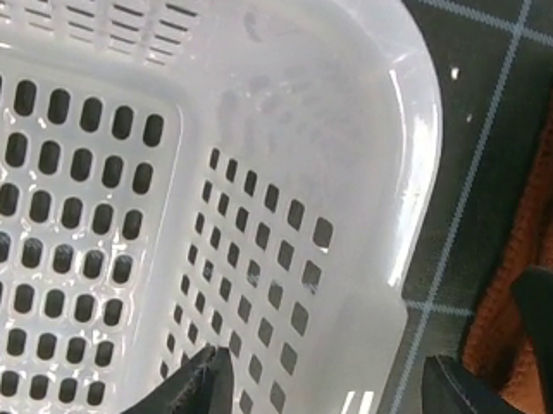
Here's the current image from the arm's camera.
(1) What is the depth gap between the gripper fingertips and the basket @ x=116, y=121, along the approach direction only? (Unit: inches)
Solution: The approach-axis offset between the TCP and the basket @ x=116, y=121 is 3.7 inches.
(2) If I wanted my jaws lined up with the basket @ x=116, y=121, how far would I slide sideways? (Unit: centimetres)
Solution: I need to move sideways to line up with the basket @ x=116, y=121, and the move is 6.7 centimetres left.
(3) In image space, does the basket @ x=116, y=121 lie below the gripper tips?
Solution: No.
